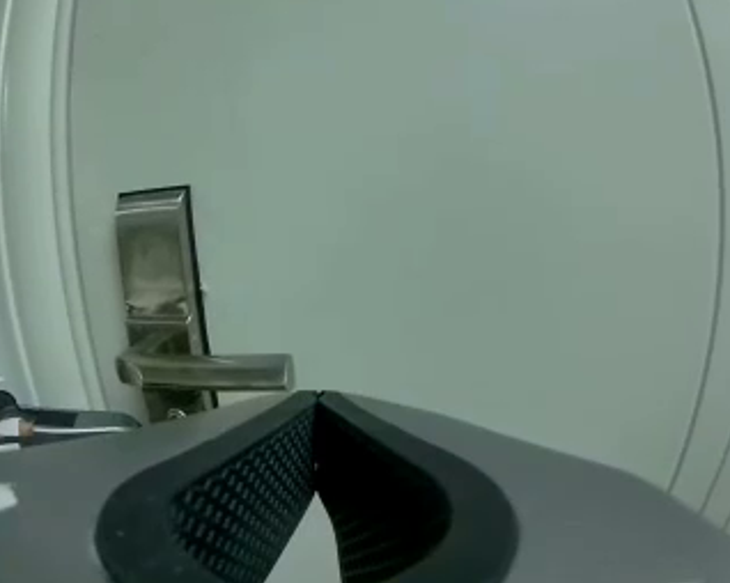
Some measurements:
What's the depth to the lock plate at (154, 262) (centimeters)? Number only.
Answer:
23.8
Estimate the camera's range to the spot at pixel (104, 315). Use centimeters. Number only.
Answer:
26.2
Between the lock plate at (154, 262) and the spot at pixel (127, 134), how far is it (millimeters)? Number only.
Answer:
109
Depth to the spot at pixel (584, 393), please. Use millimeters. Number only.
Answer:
257
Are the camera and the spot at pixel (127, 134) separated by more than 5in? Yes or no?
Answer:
Yes
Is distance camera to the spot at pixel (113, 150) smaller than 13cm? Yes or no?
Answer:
No
